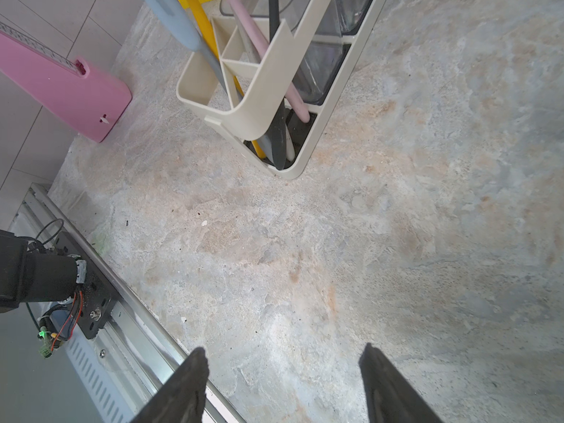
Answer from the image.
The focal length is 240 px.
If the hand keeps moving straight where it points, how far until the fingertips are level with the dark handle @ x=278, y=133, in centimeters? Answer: Roughly 17.0cm.
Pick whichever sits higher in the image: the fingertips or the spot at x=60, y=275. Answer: The spot at x=60, y=275.
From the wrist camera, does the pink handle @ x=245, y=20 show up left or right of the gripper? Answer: Left.
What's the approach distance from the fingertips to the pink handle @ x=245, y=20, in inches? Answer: Roughly 6.3in.
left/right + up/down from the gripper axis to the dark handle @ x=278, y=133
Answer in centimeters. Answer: 0.8cm to the left / 5.5cm up.
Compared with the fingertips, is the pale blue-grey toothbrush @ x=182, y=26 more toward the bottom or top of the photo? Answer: Top.
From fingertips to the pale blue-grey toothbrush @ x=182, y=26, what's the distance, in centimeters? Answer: Roughly 21.4cm.
